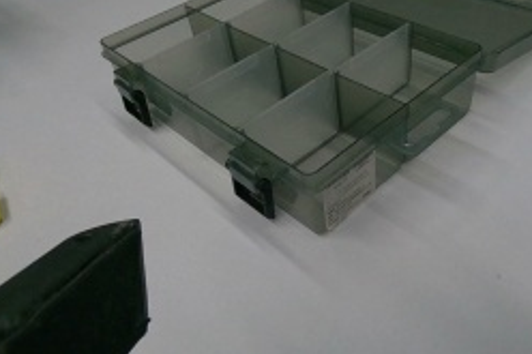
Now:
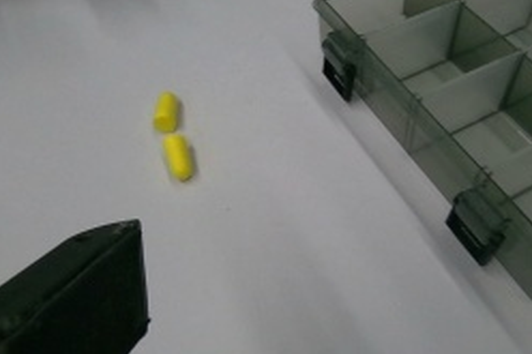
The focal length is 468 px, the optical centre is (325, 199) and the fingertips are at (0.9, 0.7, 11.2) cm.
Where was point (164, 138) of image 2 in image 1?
out of view
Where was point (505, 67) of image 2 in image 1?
[265, 60]
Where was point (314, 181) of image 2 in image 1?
[121, 196]
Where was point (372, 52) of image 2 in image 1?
[149, 74]
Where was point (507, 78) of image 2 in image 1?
[274, 70]
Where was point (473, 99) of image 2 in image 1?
[249, 93]
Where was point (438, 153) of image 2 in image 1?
[207, 132]
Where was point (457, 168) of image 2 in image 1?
[220, 137]
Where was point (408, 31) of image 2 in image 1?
[184, 54]
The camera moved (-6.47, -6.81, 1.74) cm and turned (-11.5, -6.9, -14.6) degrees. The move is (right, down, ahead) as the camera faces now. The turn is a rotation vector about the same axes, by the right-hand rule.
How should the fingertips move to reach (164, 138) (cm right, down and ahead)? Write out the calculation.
Same point in image 1: out of view, so can't triangulate
Depth ≈ 26.3 cm
Right of the camera = (x − centre x) × depth / focal length = (164 − 325) × 26.3 / 468 = -9.0 cm
Down from the camera = (y − centre y) × depth / focal length = (138 − 199) × 26.3 / 468 = -3.4 cm
From the fingertips = (right, down, depth) − fingertips = (-9.0, -3.4, 26.3) − (0.9, 0.7, 11.2) = (-9.9, -4.1, 15.1) cm
Between the fingers? no
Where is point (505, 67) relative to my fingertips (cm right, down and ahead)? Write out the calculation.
Same point in image 1: (265, 60)
Lens distortion: small
Without the rotation = (265, 60) rotated by (11.5, 6.9, 14.6) degrees = (371, -53)
Shift in x = 371 − 505 = -134 px
Pixels from centre = 371 − 325 = 46 px
Depth = (focal length × move right − pixels from centre × move ahead) / shift = (468 × (-6.47) − 46 × 1.74) / (-134) = (-3027.96 − 80.04) / (-134) = -3108 / (-134) = 23.2 cm
Right of the camera = (x − centre x) × depth / focal length = (505 − 325) × 23.2 / 468 = 8.9 cm
Down from the camera = (y − centre y) × depth / focal length = (67 − 199) × 23.2 / 468 = -6.5 cm
From the fingertips = (right, down, depth) − fingertips = (8.9, -6.5, 23.2) − (0.9, 0.7, 11.2) = (8.0, -7.2, 12.0) cm
Between the fingers? no
